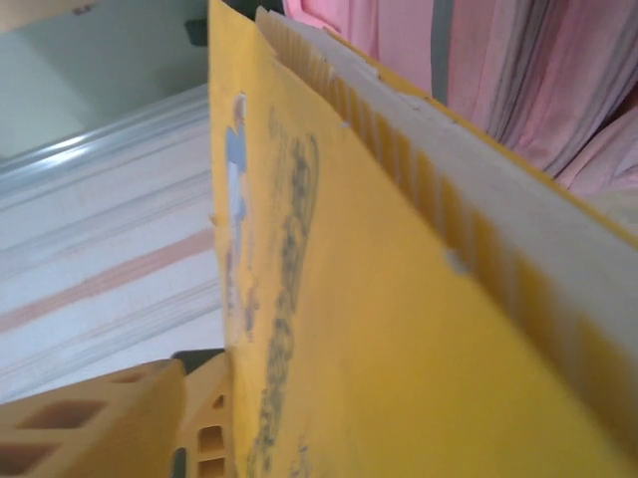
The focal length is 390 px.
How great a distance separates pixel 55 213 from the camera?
2.179ft

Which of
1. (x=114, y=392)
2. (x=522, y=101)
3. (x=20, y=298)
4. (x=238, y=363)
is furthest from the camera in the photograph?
(x=20, y=298)

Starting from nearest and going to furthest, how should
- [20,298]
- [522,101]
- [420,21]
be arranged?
[522,101], [420,21], [20,298]

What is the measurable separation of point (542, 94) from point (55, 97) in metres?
2.925

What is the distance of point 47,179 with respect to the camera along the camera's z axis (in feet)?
2.208

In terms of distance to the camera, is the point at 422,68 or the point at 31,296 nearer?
the point at 422,68

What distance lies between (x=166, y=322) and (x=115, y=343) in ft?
0.285

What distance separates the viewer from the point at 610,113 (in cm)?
15.9

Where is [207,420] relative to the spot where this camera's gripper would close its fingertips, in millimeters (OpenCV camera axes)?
(-42, 37, 56)

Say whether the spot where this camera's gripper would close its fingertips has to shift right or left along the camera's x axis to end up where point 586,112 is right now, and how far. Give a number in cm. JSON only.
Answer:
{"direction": "right", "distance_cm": 11.3}

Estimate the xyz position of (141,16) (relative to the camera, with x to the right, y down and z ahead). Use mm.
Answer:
(-1002, -1257, 2219)

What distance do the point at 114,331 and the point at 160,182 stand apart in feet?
0.858

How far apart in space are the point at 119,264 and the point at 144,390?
65.8 centimetres

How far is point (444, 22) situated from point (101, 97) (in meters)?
2.880

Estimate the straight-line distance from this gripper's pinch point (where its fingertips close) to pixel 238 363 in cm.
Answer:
6.4

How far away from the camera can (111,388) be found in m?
0.075

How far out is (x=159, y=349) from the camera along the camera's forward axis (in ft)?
2.093

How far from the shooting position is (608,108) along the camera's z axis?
0.511 feet

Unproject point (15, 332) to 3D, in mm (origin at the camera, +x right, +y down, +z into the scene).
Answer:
(-480, 152, 620)

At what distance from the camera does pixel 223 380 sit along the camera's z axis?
0.153 metres

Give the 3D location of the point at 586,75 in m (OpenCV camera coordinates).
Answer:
(0.108, -0.064, 0.155)

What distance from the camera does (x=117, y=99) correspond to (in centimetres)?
260.1

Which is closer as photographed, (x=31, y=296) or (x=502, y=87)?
(x=502, y=87)

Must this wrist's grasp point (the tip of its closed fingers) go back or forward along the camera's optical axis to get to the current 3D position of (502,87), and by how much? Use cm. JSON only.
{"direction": "forward", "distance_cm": 8.5}

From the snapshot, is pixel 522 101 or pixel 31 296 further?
pixel 31 296

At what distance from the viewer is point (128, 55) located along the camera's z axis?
2.375m

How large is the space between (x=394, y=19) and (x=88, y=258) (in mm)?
619
